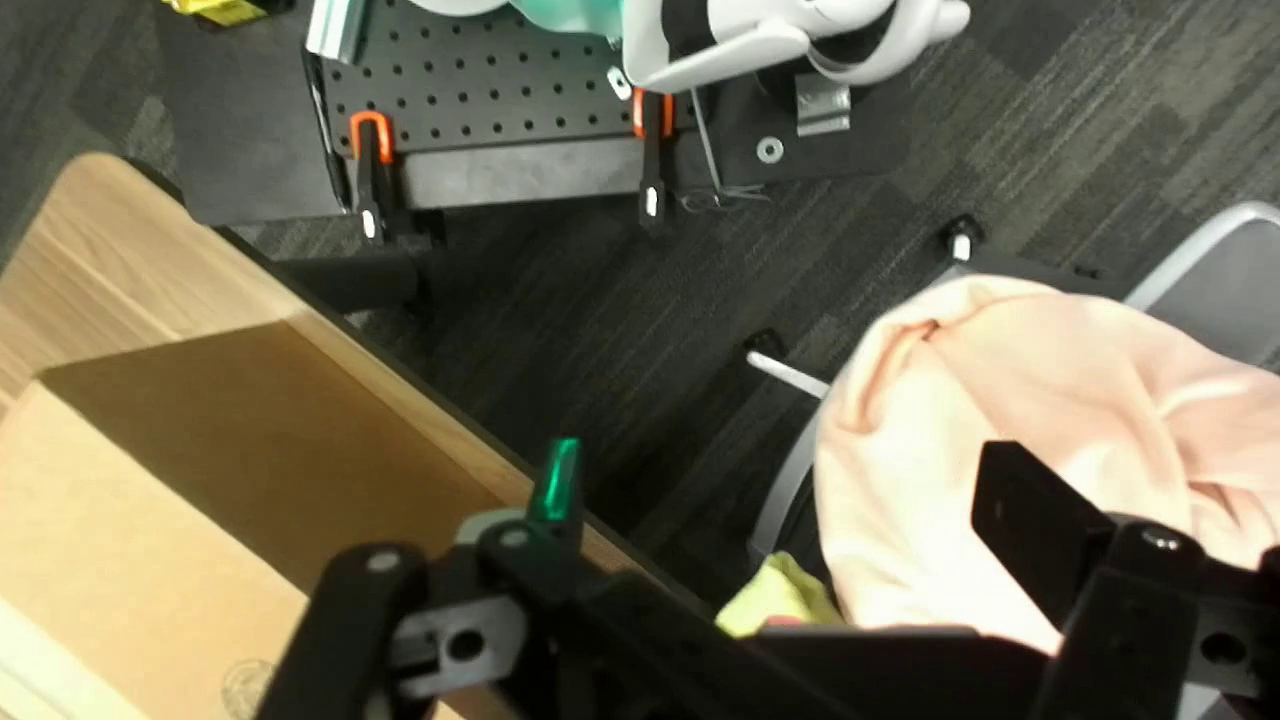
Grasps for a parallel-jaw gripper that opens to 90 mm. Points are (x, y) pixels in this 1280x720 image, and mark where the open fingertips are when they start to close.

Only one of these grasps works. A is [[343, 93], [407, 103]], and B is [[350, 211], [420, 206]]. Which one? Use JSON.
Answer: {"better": "B", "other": "misses"}

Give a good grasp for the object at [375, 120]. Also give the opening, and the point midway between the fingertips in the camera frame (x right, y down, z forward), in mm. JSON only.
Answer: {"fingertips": [[351, 187], [413, 185]], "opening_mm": 53, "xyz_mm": [-211, -145, 596]}

